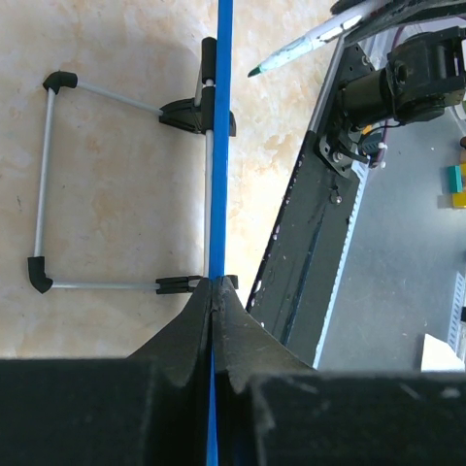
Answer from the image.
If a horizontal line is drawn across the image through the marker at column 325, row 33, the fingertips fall below it.
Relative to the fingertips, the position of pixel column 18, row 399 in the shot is lower.
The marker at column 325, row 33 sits 14.9 cm from the gripper's fingertips.
